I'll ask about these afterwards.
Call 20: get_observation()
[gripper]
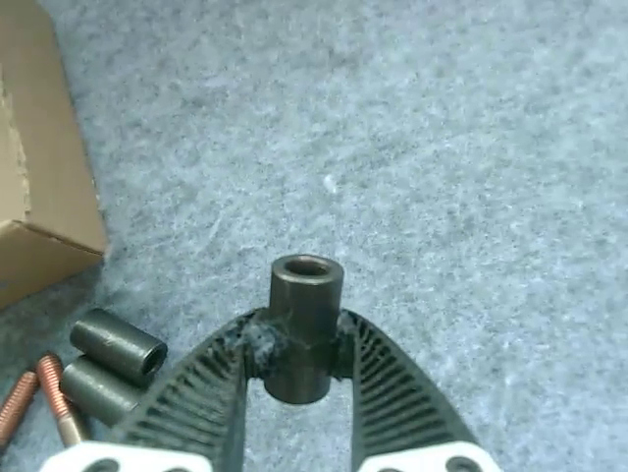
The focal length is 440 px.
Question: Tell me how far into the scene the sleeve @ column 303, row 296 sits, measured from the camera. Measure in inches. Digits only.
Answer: 4.0

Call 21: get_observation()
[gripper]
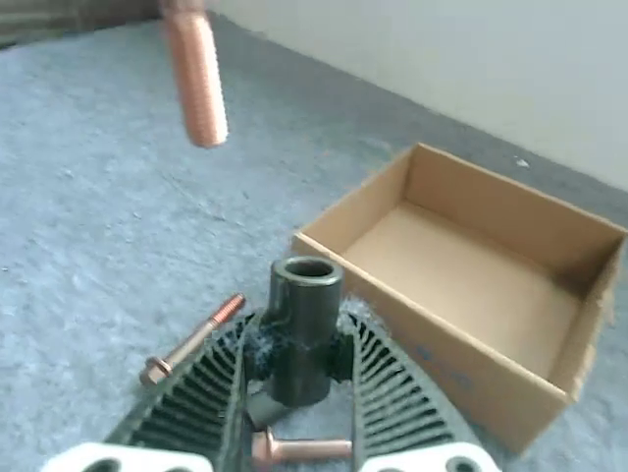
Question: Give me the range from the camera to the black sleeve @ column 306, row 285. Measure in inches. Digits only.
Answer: 4.0

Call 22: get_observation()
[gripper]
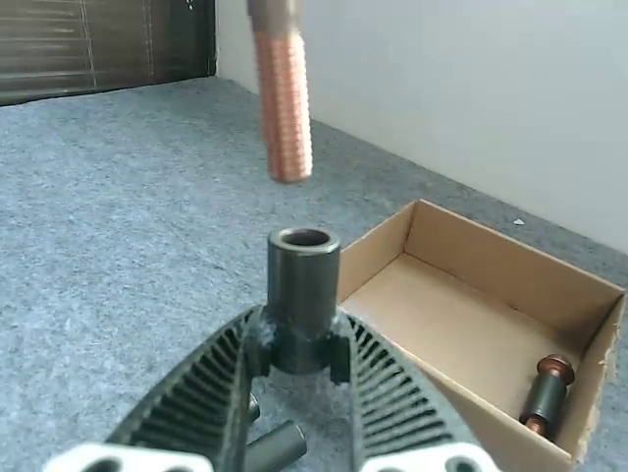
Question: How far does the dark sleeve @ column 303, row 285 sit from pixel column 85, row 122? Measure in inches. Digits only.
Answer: 21.0

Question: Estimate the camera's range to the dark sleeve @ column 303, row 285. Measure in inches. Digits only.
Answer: 4.1

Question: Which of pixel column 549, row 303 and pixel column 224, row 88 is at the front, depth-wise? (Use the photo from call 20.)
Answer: pixel column 549, row 303

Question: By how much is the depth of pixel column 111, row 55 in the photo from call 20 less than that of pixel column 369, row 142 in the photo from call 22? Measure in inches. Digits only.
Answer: 13.6

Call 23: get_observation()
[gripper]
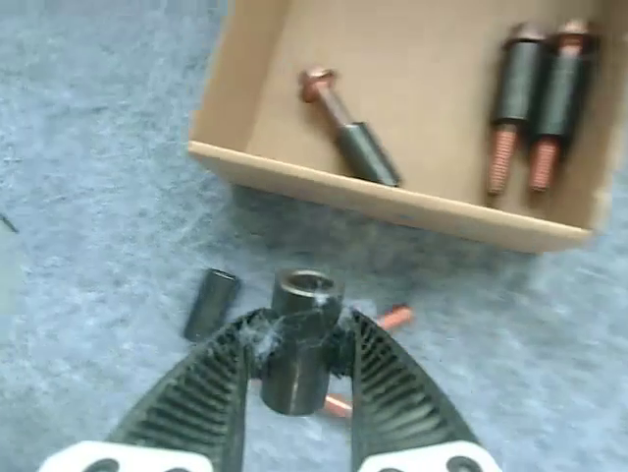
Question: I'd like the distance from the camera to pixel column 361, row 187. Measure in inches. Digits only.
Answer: 6.3

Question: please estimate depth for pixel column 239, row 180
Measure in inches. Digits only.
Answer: 8.3

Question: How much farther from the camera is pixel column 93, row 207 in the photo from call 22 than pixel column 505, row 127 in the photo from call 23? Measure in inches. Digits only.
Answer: 7.7

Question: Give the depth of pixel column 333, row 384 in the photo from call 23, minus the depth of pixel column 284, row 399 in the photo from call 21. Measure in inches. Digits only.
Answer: 3.6

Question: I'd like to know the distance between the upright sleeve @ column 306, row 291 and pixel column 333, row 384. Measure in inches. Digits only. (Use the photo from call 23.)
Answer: 4.6

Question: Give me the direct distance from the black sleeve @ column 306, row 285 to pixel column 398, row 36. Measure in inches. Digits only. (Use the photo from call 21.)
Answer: 18.4

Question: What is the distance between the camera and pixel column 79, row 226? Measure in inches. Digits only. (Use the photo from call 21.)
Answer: 12.5

